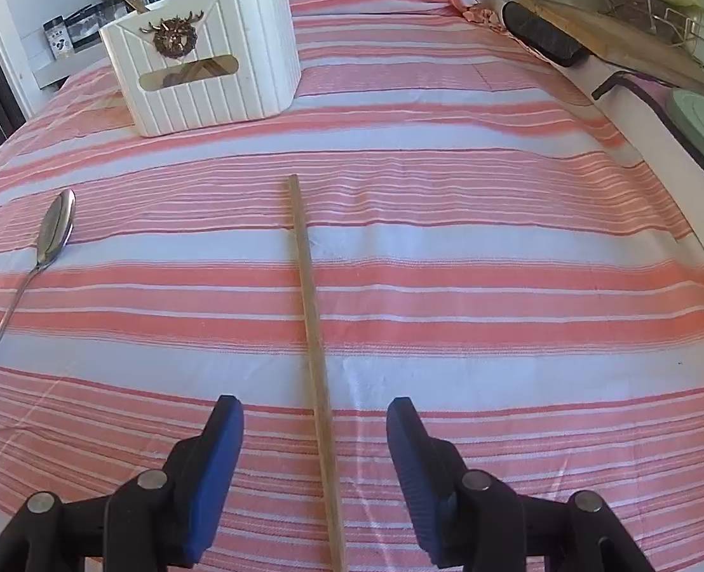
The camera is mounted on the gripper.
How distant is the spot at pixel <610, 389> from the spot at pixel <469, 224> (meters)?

Between the spot at pixel <469, 224> and the spot at pixel <610, 389>, the distance is 0.117 m.

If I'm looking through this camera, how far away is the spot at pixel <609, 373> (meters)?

Along the camera's viewing axis, the spot at pixel <609, 373> is 0.148 m out.

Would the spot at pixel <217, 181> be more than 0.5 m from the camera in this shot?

Nope.

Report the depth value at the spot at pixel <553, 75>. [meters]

The spot at pixel <553, 75> is at a depth of 0.367 m.

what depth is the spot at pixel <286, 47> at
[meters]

In camera coordinates, the spot at pixel <286, 47> has a depth of 0.308 m.

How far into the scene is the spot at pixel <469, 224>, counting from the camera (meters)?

The distance between the lens and the spot at pixel <469, 224> is 0.213 m.

